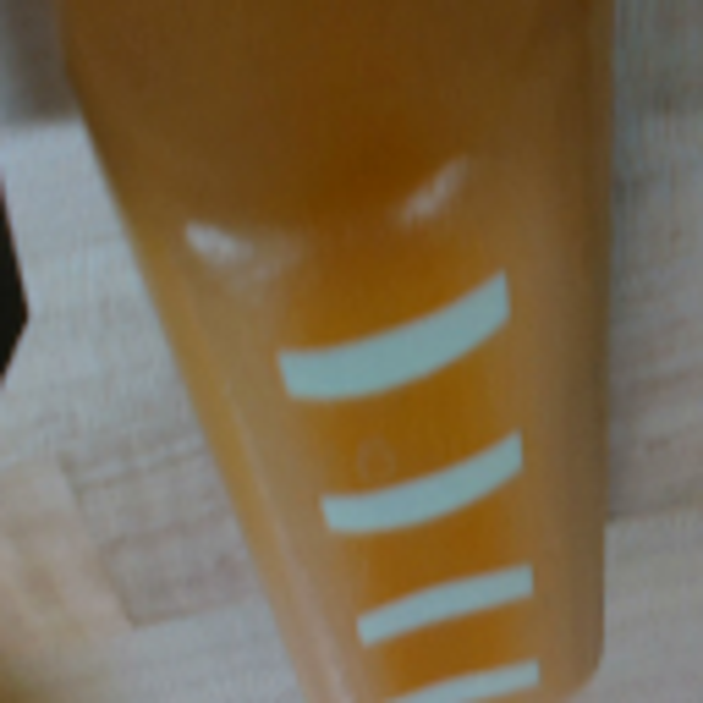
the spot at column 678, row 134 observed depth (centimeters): 7.7
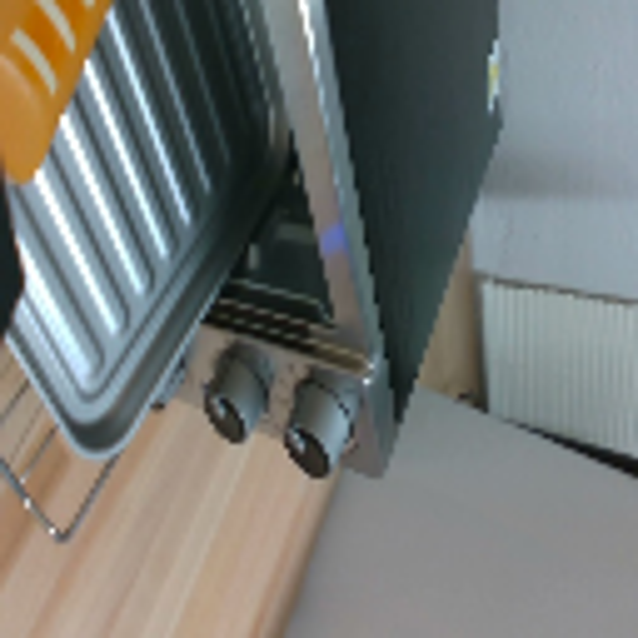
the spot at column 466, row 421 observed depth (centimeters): 80.6
